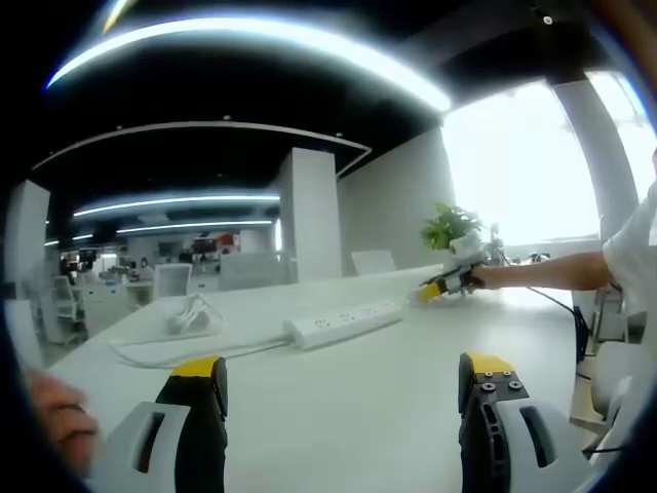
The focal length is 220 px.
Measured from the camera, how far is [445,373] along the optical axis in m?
0.182

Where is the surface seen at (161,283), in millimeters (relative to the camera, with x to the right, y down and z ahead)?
(-1361, 192, 1266)

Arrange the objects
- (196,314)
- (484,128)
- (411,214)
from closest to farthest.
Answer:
(196,314)
(484,128)
(411,214)

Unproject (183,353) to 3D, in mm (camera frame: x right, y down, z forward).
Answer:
(-231, 141, 241)

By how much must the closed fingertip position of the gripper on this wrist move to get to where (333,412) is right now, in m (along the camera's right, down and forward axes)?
(-0.001, 0.076, 0.023)

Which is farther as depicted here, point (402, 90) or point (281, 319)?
point (402, 90)

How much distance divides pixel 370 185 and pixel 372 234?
838 mm

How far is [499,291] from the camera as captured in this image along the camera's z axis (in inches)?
19.04

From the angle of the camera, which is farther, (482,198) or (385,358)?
(482,198)

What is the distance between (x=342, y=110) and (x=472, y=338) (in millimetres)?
2748

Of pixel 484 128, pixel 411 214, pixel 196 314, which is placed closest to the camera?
pixel 196 314

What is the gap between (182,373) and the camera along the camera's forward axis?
0.074 meters

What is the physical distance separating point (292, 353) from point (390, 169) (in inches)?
127.06

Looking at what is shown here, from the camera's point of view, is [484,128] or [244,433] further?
[484,128]

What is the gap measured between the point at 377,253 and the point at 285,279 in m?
0.819

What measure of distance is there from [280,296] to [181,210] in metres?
4.684

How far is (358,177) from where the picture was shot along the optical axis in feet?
12.158

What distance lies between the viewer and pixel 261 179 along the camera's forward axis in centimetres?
376.1

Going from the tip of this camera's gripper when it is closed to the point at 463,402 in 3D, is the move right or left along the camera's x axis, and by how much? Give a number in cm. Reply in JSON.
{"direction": "right", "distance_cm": 5.8}

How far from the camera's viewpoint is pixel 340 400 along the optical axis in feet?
0.542

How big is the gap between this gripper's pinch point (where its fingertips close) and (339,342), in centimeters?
19.5

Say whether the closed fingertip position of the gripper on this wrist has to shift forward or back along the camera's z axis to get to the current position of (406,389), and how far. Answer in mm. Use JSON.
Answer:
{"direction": "forward", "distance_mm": 44}

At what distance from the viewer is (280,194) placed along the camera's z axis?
326.1 cm

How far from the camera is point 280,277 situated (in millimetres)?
1256

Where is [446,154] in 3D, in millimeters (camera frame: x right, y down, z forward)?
(1303, -1256, 2161)

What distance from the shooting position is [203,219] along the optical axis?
4.157 m

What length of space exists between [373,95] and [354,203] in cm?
215.6
